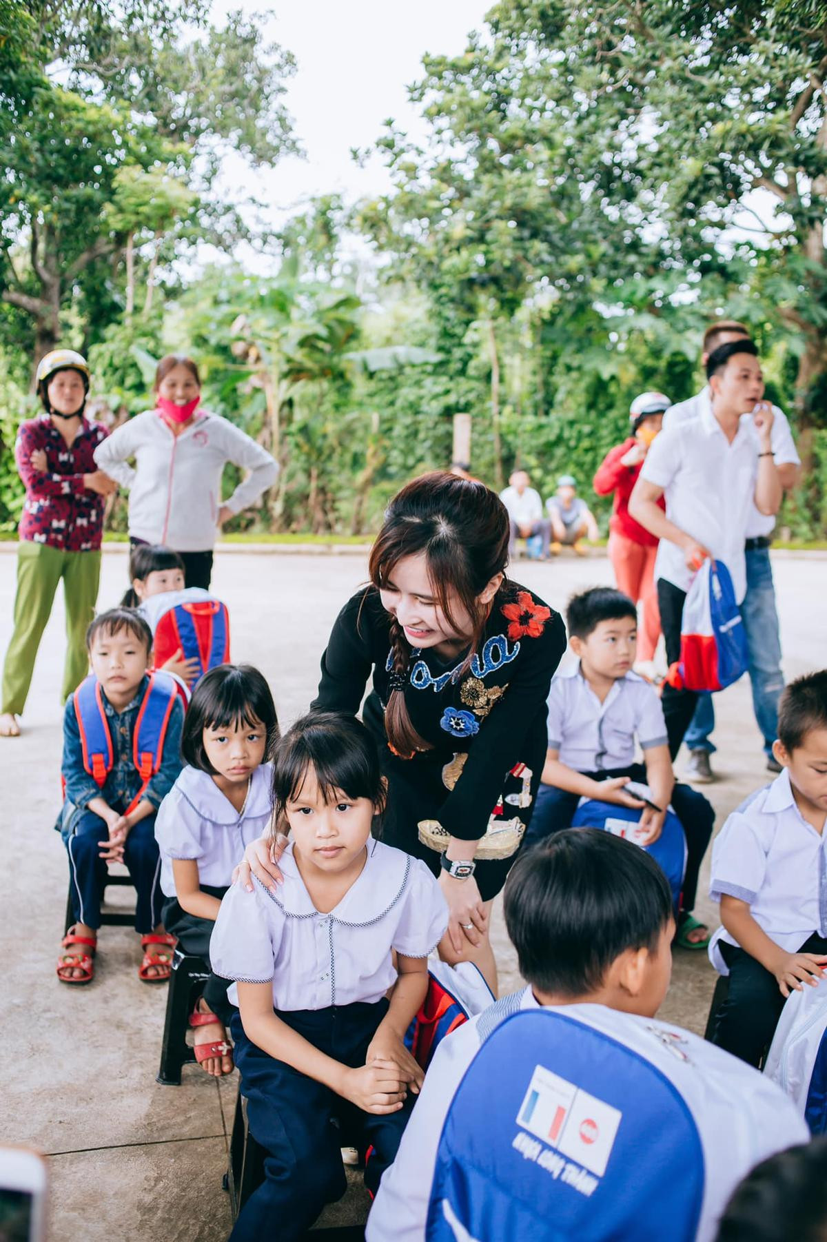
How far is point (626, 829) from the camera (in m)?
2.416
